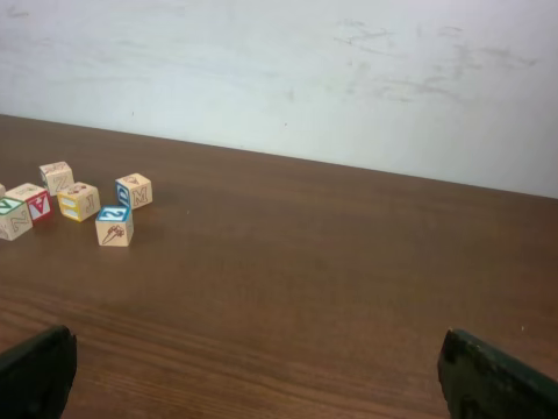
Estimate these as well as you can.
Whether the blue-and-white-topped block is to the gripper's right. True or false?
False
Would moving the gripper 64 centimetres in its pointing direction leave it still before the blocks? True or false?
False
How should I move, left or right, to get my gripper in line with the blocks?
Left
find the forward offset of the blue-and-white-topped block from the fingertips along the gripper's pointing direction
26.2 centimetres
